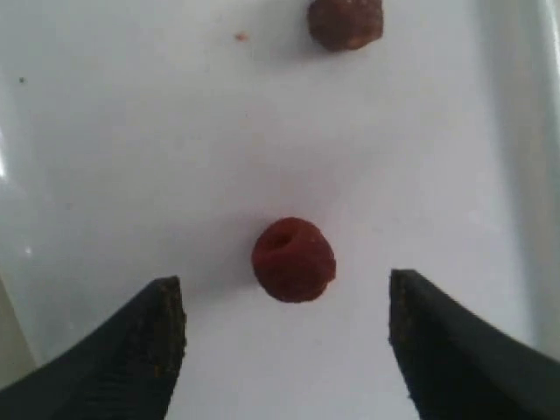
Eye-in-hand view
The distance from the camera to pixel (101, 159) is 0.142 m.
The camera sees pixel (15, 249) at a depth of 0.143 m.
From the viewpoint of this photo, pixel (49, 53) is 0.135 m away.
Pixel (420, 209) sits 0.156 m from the camera.
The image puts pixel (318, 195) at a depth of 0.151 m.
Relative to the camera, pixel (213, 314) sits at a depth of 0.155 m.
